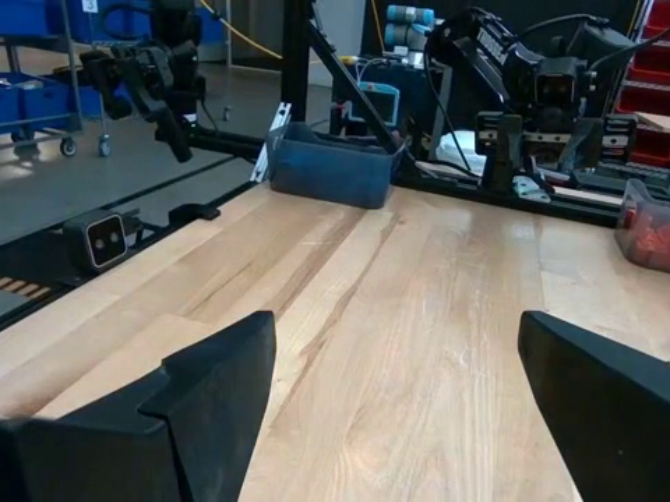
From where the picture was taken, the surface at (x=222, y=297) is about 427mm away.
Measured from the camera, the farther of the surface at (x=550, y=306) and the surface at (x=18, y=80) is the surface at (x=18, y=80).
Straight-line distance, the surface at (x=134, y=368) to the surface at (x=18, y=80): 3579mm.
